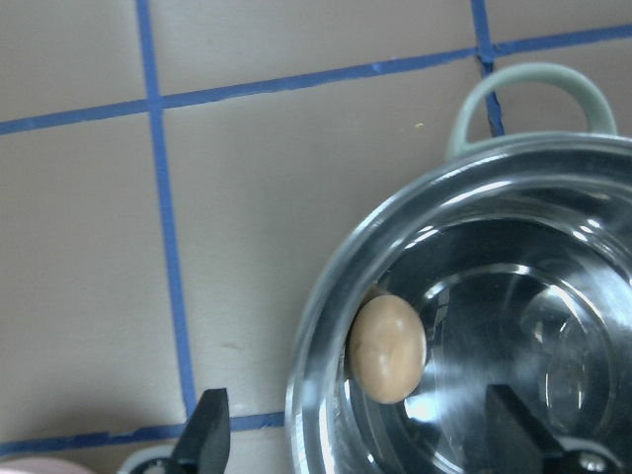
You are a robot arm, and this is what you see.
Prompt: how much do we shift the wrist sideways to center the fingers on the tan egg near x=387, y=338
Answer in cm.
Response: Laterally, the tan egg near x=387, y=338 lies away from the gripper tips by 2.6 centimetres right.

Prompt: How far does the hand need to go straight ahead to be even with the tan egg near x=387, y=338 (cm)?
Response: Along the gripper's pointing direction, the tan egg near x=387, y=338 lies ahead of the fingertips by 9.7 centimetres.

